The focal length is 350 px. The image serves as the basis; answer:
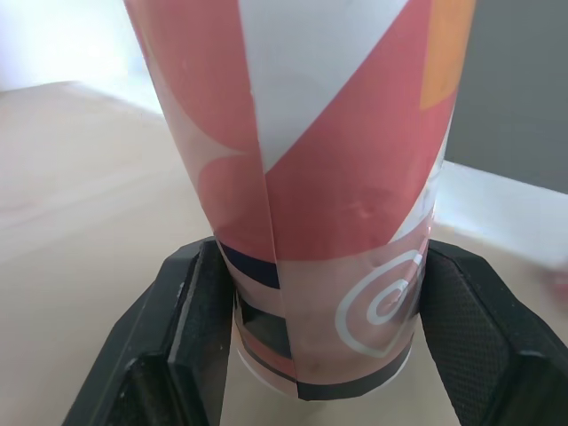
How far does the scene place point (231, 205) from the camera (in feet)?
0.204

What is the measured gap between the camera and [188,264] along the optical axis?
0.073 m

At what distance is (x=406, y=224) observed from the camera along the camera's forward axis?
0.211 feet

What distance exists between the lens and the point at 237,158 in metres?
0.057

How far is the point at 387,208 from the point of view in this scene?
6.0 cm

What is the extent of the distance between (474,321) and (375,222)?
0.090 feet

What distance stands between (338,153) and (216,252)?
0.041m

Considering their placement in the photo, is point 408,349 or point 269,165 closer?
point 269,165

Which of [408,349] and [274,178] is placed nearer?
[274,178]

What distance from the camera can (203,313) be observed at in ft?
0.220

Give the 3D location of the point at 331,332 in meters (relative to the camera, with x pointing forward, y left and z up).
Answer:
(0.073, -0.010, -0.025)

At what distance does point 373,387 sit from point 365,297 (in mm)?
33

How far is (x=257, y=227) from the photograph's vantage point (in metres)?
0.062

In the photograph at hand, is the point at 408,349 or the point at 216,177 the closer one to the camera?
the point at 216,177

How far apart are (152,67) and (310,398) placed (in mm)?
82

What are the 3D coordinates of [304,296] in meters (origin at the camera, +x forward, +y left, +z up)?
(0.068, -0.004, -0.016)

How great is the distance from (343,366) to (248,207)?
0.150ft

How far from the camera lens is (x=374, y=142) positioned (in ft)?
0.178

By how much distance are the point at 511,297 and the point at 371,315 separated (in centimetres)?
2.6

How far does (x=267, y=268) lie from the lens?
6.6 cm

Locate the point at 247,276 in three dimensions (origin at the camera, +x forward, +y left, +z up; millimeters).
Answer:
(72, 8, -13)
